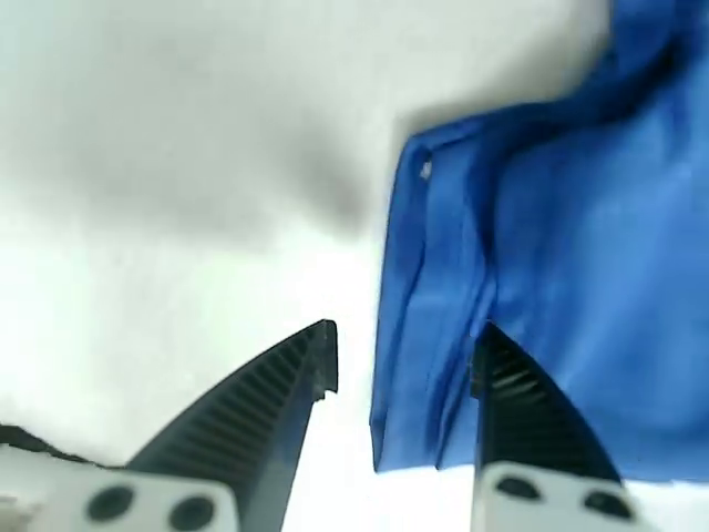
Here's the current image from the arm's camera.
Question: Is the spot at pixel (421, 495) located more distant from the camera compared to the spot at pixel (11, 79)?
A: Yes
B: No
Answer: A: Yes

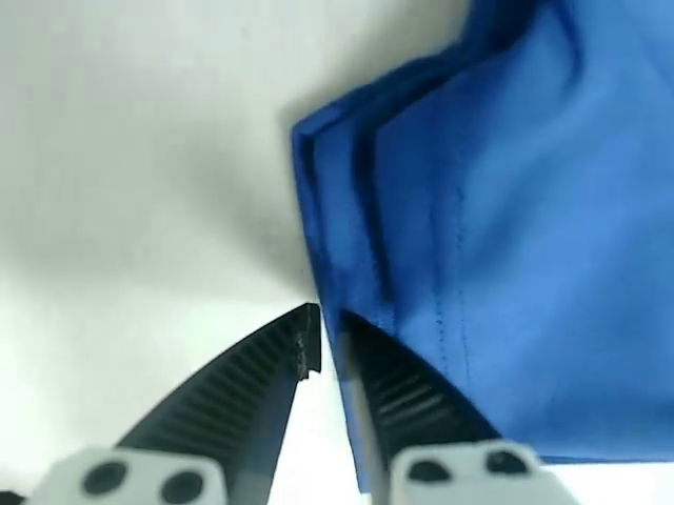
Question: Is the spot at pixel (212, 88) located more distant from the camera compared to the spot at pixel (79, 315)?
A: Yes
B: No
Answer: B: No

